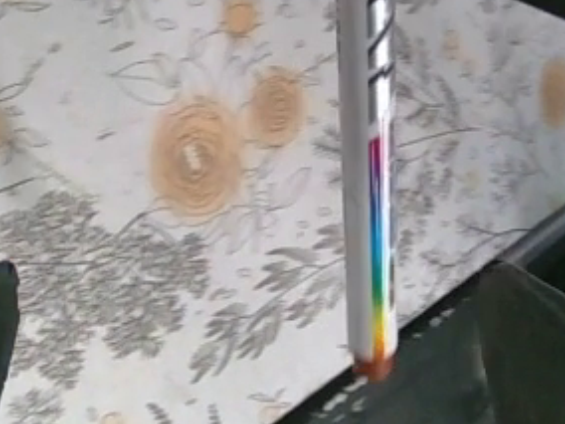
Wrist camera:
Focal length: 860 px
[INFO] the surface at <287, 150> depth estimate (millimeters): 322
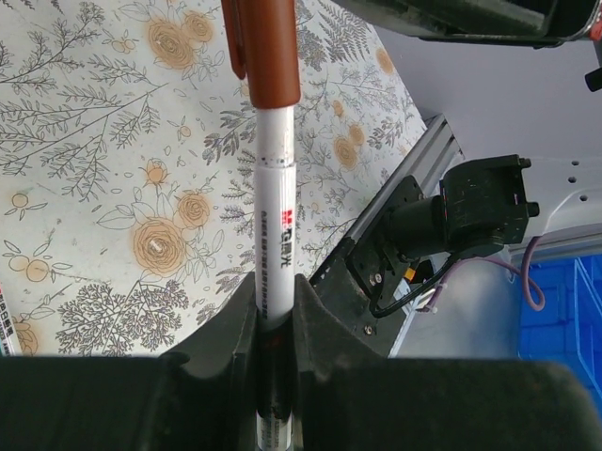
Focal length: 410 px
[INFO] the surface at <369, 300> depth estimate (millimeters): 421
